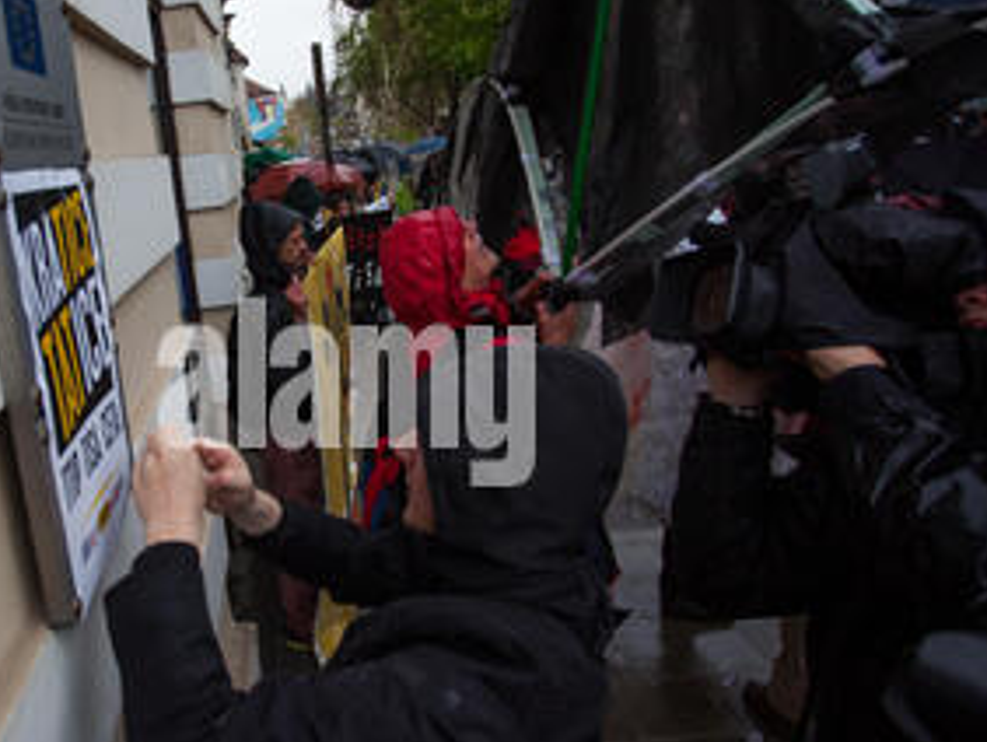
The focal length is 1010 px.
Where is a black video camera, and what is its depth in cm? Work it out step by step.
Pixel: (848, 239)
Opposite edges: (656, 285), (974, 229)
Span in pixels = √((974 − 656)² + (285 − 229)²) = 323 px
Physical span ≈ 38.5 cm
Distance = focal length × physical span / span in pixels = 1010 × 38.5 / 323 = 120.4 cm
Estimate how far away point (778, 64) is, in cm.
104.2
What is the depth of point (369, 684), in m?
0.916
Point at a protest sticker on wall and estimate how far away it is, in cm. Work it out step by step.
Pixel: (71, 358)
Opposite edges: (43, 169), (89, 600)
Span in pixels = √((89 − 43)² + (600 − 169)²) = 433 px
Physical span ≈ 42.6 cm
Distance = focal length × physical span / span in pixels = 1010 × 42.6 / 433 = 99.4 cm
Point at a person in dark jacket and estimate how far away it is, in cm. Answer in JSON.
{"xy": [407, 677], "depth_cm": 91.5}
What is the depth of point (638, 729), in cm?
228.0
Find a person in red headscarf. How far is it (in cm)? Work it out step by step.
Pixel: (432, 299)
Opposite edges: (376, 526), (467, 222)
Span in pixels = √((467 − 376)² + (526 − 222)²) = 317 px
Physical span ≈ 66.6 cm
Distance = focal length × physical span / span in pixels = 1010 × 66.6 / 317 = 212.2 cm
